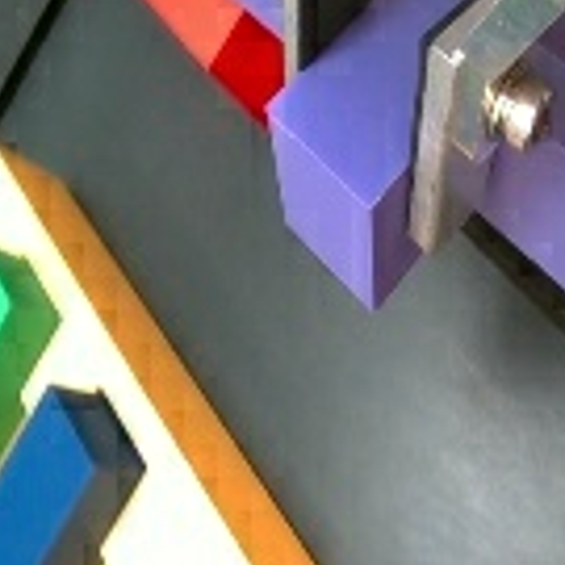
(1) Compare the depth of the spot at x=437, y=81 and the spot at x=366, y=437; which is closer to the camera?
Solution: spot at x=437, y=81
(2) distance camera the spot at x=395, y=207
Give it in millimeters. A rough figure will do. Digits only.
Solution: 144
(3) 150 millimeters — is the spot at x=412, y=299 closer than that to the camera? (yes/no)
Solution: No.
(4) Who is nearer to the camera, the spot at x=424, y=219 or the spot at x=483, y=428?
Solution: spot at x=424, y=219
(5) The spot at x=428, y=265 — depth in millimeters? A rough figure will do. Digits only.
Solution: 282
